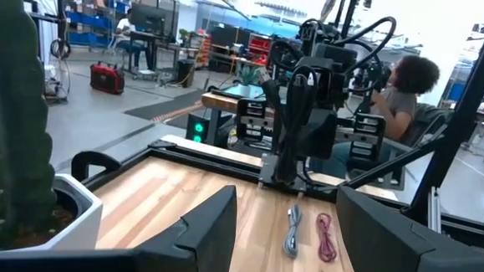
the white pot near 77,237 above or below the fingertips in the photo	below
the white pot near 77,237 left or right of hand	left
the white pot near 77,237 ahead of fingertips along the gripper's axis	121 millimetres
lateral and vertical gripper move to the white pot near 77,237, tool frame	199 millimetres left; 112 millimetres down
